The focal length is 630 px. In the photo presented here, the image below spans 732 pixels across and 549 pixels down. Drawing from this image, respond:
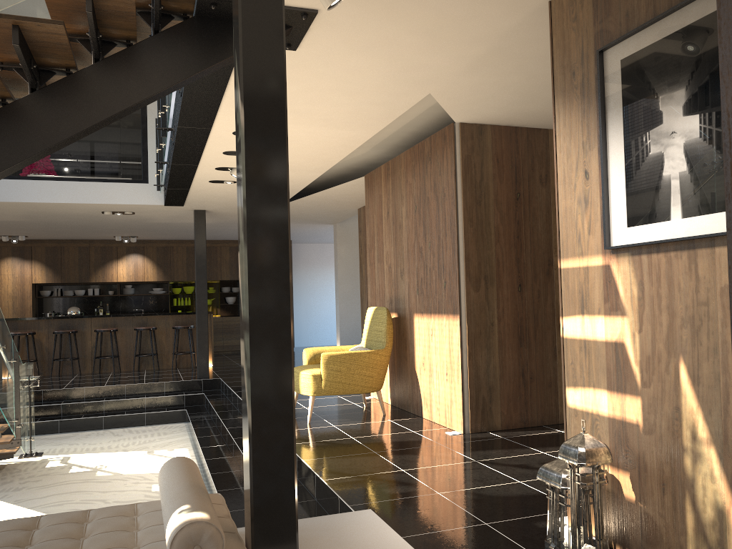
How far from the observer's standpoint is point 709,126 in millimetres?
2338

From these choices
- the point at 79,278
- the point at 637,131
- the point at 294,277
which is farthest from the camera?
the point at 294,277

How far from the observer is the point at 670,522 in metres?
2.58

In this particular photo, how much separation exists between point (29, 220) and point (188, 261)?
4.33 metres

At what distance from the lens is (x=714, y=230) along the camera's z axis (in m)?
2.32

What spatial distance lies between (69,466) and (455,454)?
14.8 feet

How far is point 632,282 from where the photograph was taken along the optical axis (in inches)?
108

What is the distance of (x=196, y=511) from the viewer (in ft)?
6.97

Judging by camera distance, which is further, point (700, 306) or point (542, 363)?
point (542, 363)

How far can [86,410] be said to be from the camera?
30.0ft

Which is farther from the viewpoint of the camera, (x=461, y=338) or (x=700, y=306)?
(x=461, y=338)

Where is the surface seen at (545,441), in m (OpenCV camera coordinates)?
(1.44, 1.27, 5.08)

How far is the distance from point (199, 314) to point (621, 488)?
820cm

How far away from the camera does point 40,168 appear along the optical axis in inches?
1393

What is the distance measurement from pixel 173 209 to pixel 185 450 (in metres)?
4.17

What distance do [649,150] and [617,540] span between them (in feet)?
5.69

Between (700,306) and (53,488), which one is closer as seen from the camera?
(700,306)

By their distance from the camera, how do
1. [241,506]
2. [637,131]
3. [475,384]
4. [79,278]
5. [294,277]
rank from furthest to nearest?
[294,277] → [79,278] → [475,384] → [241,506] → [637,131]

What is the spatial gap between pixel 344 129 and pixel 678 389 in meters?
3.85

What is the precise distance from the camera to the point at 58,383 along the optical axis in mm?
9968

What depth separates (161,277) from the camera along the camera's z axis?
14.6 meters

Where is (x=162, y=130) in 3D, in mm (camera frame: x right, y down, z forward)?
(-1927, -1447, 6007)

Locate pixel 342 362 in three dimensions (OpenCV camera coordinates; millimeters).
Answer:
(-227, 777, 6185)
